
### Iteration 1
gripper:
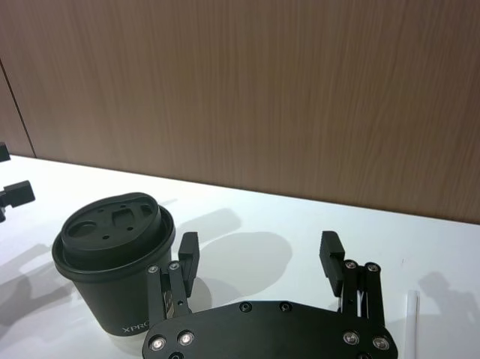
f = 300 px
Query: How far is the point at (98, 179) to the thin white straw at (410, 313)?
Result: 19.5 inches
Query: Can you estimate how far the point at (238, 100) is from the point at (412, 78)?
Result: 8.3 inches
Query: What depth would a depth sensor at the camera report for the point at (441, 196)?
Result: 14.9 inches

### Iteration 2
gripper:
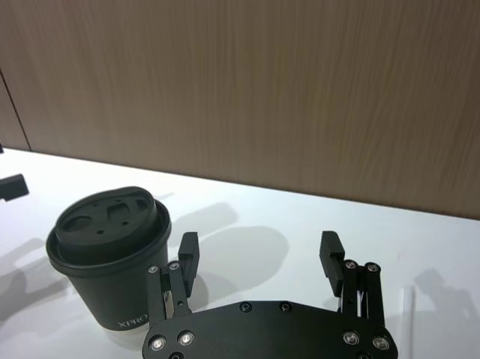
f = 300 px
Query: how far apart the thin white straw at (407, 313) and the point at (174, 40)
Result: 16.4 inches
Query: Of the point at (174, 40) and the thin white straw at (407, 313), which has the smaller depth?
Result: The thin white straw at (407, 313)
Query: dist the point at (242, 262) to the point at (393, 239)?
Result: 7.4 inches
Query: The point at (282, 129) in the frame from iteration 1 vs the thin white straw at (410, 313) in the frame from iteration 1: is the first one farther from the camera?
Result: Yes
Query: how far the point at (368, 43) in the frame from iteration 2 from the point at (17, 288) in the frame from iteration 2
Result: 17.9 inches

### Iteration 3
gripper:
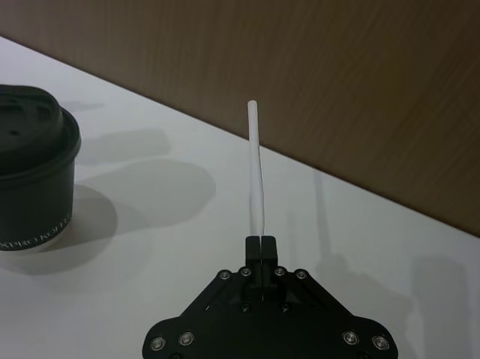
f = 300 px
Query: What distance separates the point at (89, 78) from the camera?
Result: 14.7 inches
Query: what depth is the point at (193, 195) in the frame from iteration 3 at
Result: 11.2 inches
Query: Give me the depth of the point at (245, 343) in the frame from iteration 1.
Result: 4.0 inches

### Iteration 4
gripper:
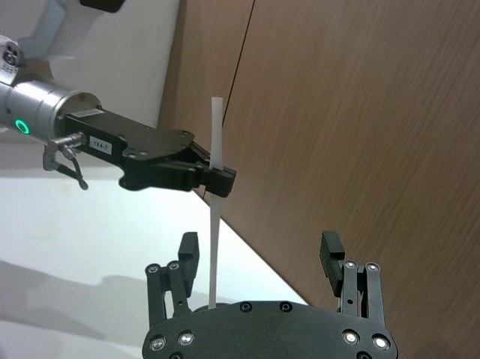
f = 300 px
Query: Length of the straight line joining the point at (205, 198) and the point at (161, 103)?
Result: 15.7 inches
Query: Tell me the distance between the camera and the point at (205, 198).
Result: 30.0 inches
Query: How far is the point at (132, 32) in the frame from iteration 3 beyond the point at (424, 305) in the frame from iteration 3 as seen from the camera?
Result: 4.5 inches
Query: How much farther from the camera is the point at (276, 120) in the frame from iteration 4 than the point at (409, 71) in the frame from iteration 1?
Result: 9.6 inches
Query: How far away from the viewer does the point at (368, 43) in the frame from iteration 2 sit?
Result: 12.7 inches
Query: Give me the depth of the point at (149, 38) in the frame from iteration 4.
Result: 32.2 inches
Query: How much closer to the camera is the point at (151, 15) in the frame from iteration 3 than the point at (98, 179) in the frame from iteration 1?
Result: 6.6 inches
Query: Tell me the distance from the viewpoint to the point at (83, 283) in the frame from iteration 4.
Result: 17.0 inches
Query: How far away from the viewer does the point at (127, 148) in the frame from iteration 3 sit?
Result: 12.0 inches
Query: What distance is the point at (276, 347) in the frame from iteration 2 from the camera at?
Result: 4.0 inches
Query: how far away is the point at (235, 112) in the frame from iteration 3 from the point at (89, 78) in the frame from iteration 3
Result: 7.6 inches
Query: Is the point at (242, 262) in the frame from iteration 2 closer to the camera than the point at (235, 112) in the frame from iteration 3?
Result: Yes
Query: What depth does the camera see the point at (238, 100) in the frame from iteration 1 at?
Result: 16.1 inches
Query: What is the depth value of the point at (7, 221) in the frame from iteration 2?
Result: 15.5 inches
